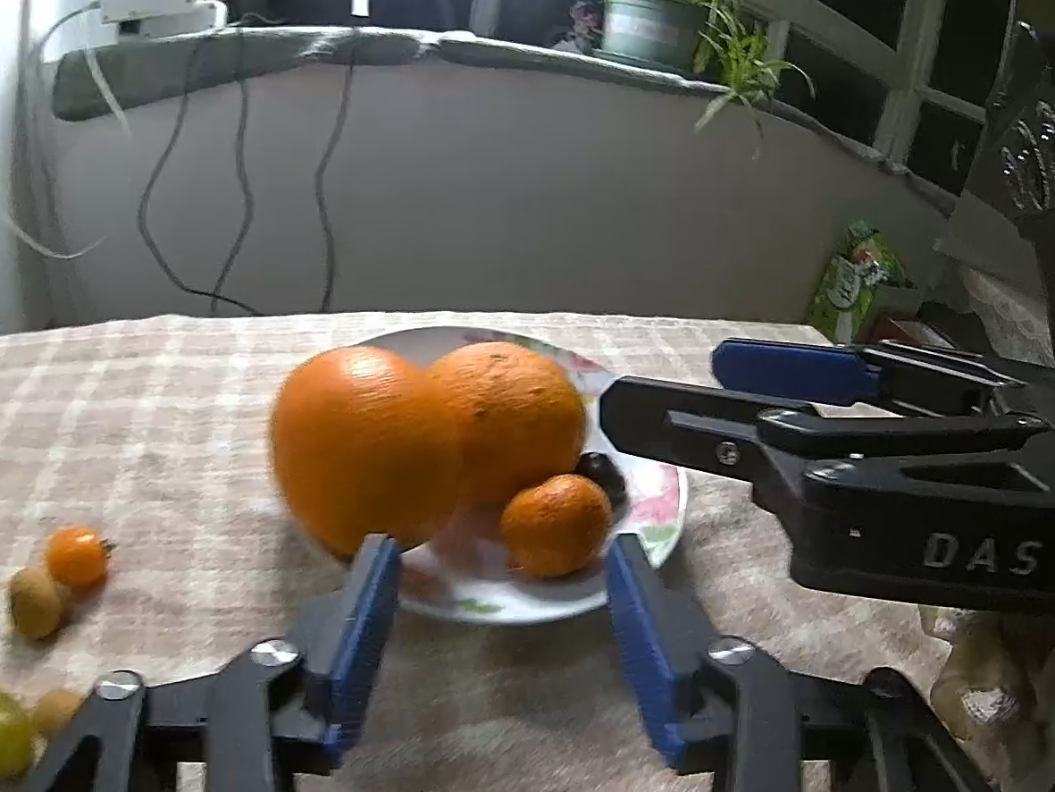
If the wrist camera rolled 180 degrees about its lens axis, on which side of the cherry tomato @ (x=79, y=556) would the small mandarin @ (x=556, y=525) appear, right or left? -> left
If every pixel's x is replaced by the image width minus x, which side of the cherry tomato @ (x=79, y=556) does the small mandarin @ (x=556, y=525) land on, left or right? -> left
